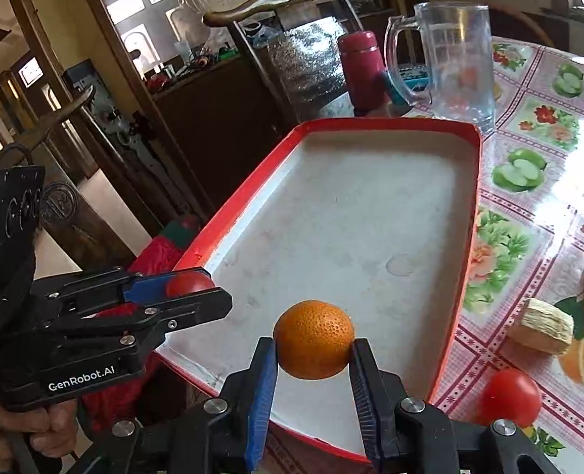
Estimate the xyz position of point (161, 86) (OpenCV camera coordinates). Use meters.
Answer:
(-0.507, -0.592, 1.031)

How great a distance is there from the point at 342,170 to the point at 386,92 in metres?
0.250

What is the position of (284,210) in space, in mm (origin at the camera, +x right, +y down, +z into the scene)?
(-7, -25, 296)

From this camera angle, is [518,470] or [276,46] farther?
[276,46]

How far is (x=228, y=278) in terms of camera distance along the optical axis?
255 mm

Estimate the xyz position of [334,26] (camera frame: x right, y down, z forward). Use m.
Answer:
(0.101, -0.552, 0.670)

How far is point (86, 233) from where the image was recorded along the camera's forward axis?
1.968ft

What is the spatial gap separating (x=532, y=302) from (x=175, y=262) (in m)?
0.647

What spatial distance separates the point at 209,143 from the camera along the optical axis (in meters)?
1.133

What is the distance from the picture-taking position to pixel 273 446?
146 millimetres

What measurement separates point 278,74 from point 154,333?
2.237 feet

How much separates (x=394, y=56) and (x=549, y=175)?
0.660ft

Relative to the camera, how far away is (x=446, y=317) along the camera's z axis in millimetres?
165

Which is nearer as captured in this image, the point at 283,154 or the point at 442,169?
the point at 442,169

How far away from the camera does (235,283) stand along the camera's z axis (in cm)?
24.7

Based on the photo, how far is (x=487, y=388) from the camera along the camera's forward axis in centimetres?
11.5

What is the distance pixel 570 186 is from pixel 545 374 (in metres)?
0.189

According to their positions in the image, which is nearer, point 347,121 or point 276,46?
point 347,121

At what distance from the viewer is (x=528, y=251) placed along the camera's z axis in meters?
0.176

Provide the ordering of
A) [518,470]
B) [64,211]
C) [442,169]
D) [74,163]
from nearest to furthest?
1. [518,470]
2. [442,169]
3. [64,211]
4. [74,163]

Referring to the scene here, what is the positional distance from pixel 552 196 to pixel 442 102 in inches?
6.25

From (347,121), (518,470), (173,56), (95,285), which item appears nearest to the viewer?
(518,470)

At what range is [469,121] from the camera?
0.945ft
